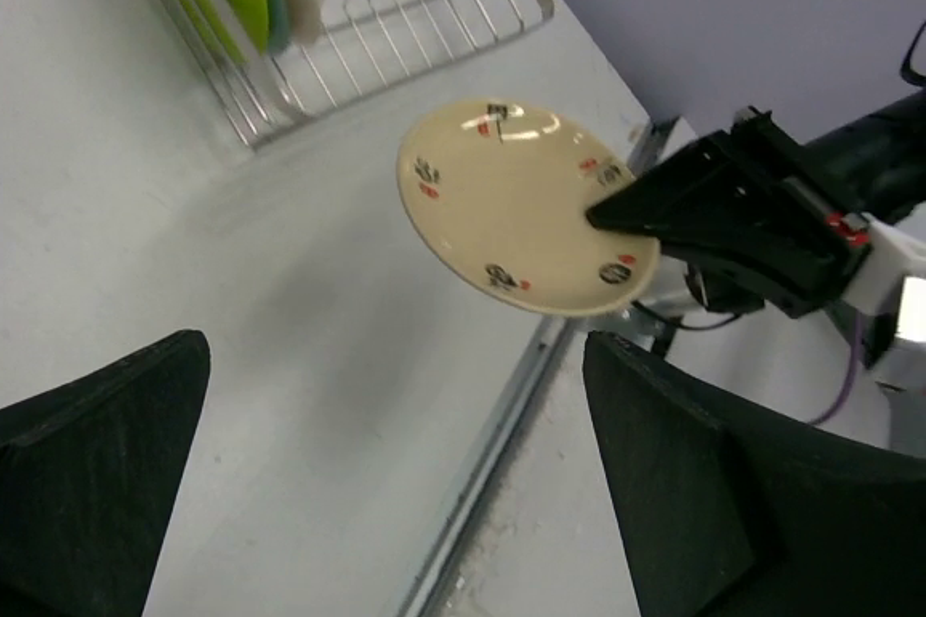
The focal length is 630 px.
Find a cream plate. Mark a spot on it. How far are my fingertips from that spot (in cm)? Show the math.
Where the fingertips would meet: pixel (393, 345), depth ~ 14.9 cm
Cream plate: pixel (500, 178), depth ~ 36.7 cm
Ahead = object depth - fingertip depth = 36.7 - 14.9 = 21.8 cm
Right of the fingertips ~ 5.4 cm
Down from the fingertips ~ -7.3 cm
Total distance = sqrt(ahead**2 + right**2 + down**2) = sqrt(21.8**2 + 5.4**2 + (-7.3)**2) = 23.6 cm
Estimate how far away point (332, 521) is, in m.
0.43
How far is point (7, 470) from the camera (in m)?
0.08
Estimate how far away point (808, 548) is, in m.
0.07
